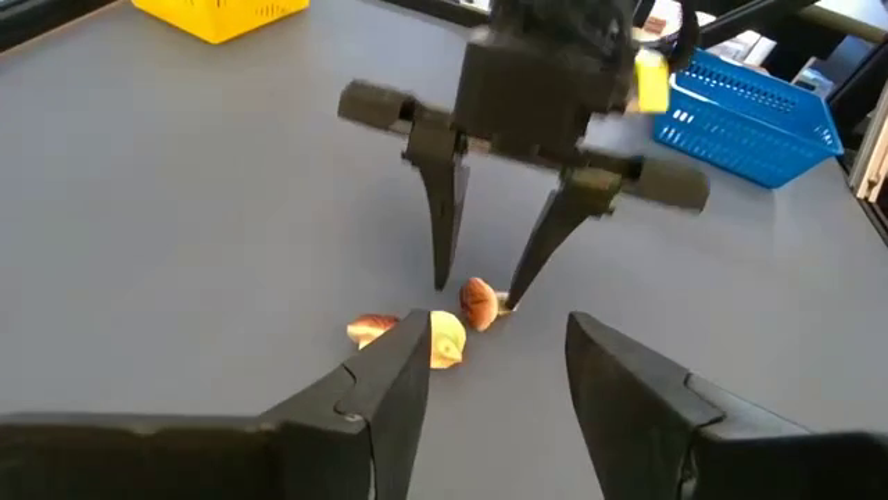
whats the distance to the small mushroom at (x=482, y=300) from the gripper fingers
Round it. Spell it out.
thirteen centimetres
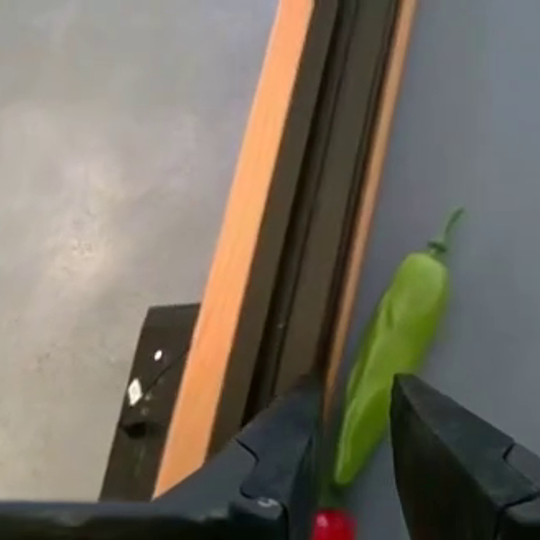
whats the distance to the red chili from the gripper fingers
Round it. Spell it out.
three centimetres
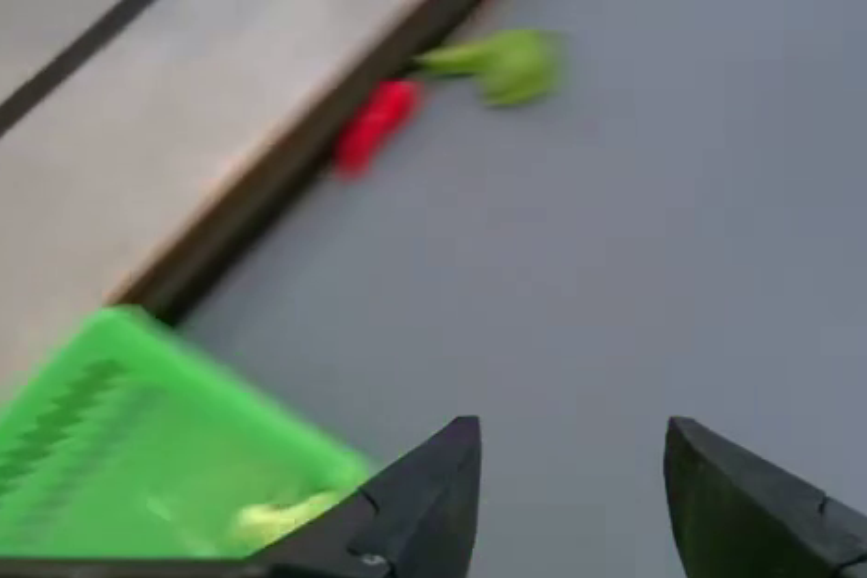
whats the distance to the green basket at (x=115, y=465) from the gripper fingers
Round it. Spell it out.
twenty-one centimetres
